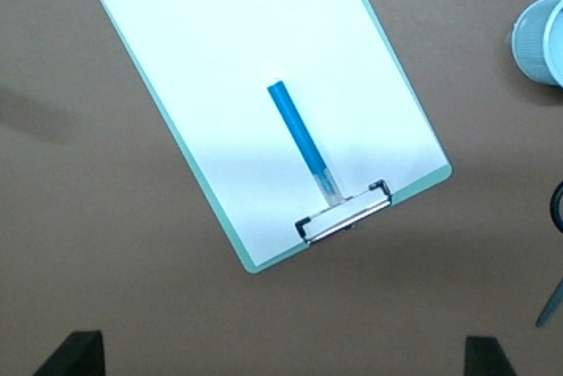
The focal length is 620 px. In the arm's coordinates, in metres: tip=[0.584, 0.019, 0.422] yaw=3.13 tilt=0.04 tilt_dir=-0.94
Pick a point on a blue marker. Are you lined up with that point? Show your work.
Blue marker: at (314, 161)
Going straight down, the gripper lands at: (326, 155)
Offset right in the image ≈ -0.011 m
Offset up in the image ≈ -0.003 m
Image right, in the arm's axes = (cos(yaw), sin(yaw)) = (cos(3.13), sin(3.13)) = (-1.000, 0.012)
Image up, in the arm's axes = (-sin(yaw), cos(yaw)) = (-0.012, -1.000)
Move = offset right * image right + offset up * image up = -0.011 * (-1.000, 0.012) + (-0.003) * (-0.012, -1.000) = (0.011, 0.003) m
Target = tip + move = (0.584, 0.019) + (0.011, 0.003) = (0.595, 0.022) m
Distance to move = sqrt(0.011^2 + 0.003^2) = 0.011 m
Lined up (within 0.02 m)? 0.011 < 0.02, so yes
